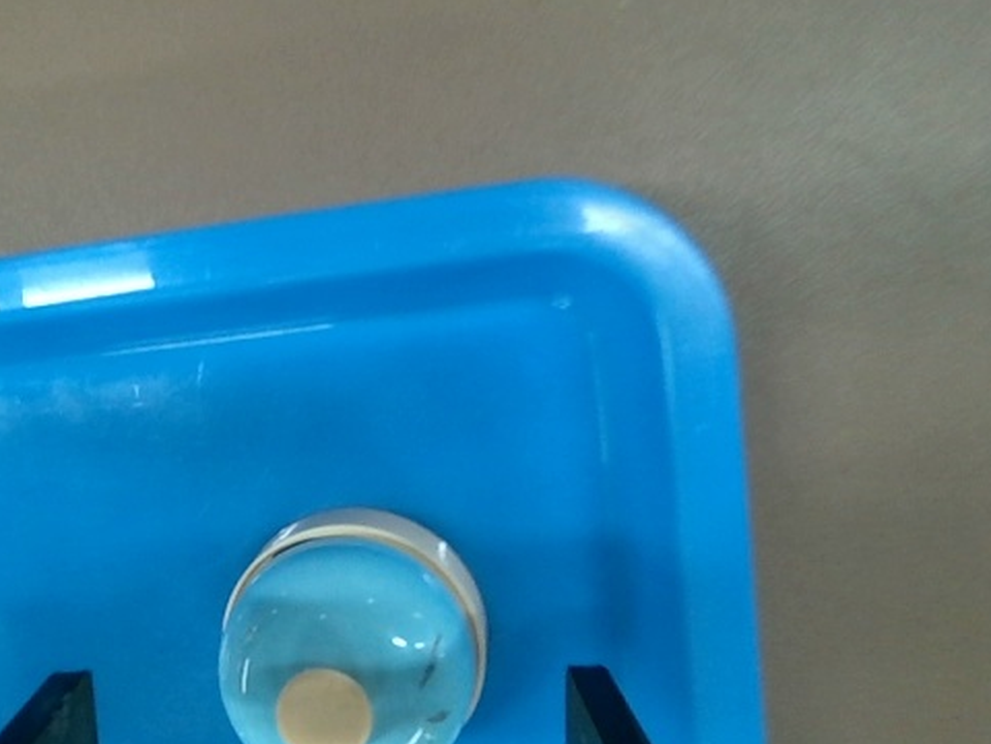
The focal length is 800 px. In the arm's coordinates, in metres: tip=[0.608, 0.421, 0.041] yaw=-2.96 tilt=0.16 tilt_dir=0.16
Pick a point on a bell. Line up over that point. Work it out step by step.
Bell: pixel (349, 652)
Where the gripper would land: (329, 682)
Offset right in the image ≈ 0.004 m
Offset up in the image ≈ 0.005 m
Image right, in the arm's axes = (cos(yaw), sin(yaw)) = (cos(-2.96), sin(-2.96)) = (-0.984, -0.181)
Image up, in the arm's axes = (-sin(yaw), cos(yaw)) = (0.181, -0.984)
Move = offset right * image right + offset up * image up = 0.004 * (-0.984, -0.181) + 0.005 * (0.181, -0.984) = (-0.003, -0.006) m
Target = tip + move = (0.608, 0.421) + (-0.003, -0.006) = (0.605, 0.415) m
Distance to move = sqrt((-0.003)^2 + (-0.006)^2) = 0.007 m
Lined up before the move (within 0.02 m)? 0.007 < 0.02, so yes
